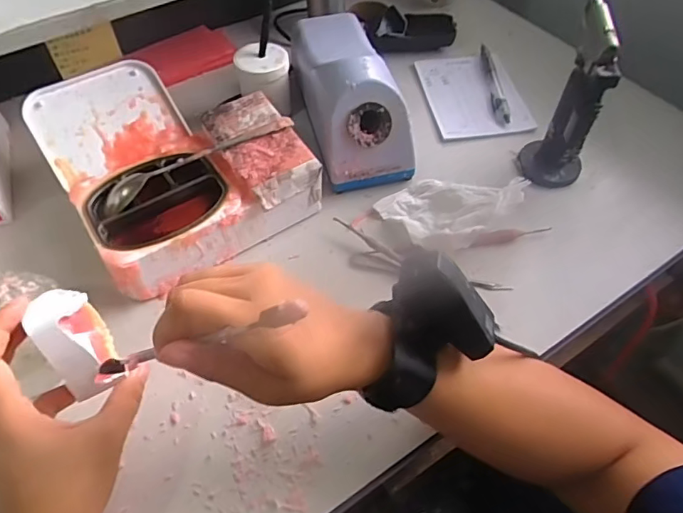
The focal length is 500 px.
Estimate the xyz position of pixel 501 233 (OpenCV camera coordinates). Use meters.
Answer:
(0.141, -0.020, 0.437)

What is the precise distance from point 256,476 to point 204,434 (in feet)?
0.163

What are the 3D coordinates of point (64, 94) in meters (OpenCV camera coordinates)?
(-0.253, -0.148, 0.468)

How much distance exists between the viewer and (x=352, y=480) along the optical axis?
334 millimetres

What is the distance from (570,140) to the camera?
43.3 cm

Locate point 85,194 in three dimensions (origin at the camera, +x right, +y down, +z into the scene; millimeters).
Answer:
(-214, -51, 424)

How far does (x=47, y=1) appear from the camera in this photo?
17.42 inches

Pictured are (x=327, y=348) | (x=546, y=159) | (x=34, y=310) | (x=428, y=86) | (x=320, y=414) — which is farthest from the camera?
(x=428, y=86)

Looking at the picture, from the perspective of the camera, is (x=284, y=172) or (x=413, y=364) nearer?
(x=413, y=364)

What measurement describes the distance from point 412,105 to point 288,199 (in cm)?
22.3

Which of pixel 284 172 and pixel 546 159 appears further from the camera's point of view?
pixel 546 159

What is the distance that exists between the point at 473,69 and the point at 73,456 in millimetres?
546

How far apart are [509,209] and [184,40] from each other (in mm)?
458

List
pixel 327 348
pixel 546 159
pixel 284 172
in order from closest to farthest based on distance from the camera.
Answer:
1. pixel 327 348
2. pixel 284 172
3. pixel 546 159

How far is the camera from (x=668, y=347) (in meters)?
0.808

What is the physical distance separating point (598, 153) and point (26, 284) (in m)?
0.524

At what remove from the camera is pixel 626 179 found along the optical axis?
51.6 cm

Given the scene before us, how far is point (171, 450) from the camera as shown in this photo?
13.84 inches

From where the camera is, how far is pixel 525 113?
54.2cm

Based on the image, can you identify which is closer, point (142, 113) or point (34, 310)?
point (34, 310)

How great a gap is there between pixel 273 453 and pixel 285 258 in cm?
16.8

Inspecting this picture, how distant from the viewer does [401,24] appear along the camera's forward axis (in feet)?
2.001

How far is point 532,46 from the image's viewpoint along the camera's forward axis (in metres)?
0.624
